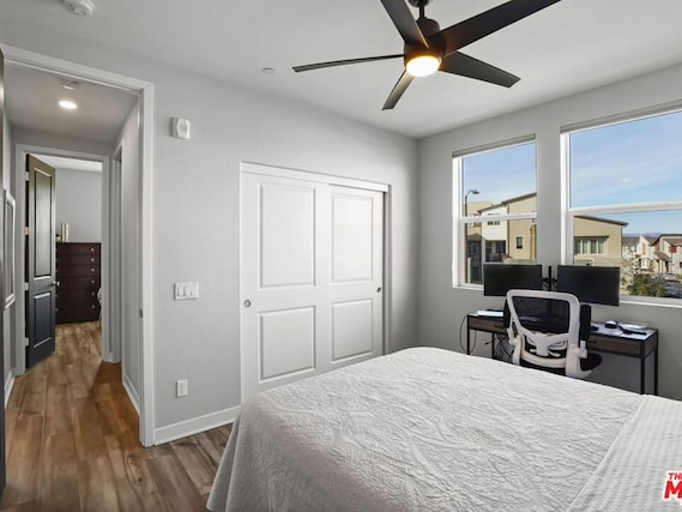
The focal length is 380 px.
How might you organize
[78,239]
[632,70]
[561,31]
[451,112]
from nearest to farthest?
[561,31] → [632,70] → [451,112] → [78,239]

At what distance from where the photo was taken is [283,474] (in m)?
1.24

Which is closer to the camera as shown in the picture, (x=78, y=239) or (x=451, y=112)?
(x=451, y=112)

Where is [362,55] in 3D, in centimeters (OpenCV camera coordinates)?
(14, -133, 252)

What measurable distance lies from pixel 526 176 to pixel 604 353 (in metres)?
1.67

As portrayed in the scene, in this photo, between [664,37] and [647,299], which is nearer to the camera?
[664,37]

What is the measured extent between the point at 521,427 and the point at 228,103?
2777mm

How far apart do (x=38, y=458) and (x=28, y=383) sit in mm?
1696

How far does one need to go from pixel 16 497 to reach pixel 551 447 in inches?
101

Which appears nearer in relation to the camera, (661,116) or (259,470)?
(259,470)

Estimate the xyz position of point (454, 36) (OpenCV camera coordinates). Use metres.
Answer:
(0.50, -0.96, 1.66)

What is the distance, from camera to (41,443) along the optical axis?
8.17 feet

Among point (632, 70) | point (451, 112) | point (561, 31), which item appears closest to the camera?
point (561, 31)

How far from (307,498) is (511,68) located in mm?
2913

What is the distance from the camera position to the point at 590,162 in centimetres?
319

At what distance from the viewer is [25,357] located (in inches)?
153

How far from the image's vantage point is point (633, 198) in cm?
299

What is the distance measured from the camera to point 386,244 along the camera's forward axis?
410 cm

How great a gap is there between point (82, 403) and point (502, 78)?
12.8 ft

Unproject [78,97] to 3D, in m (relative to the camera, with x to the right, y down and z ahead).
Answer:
(-1.99, -1.20, 2.83)

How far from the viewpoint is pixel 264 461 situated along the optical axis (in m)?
1.35

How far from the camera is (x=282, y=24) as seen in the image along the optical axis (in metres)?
2.16

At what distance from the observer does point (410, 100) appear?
325 centimetres
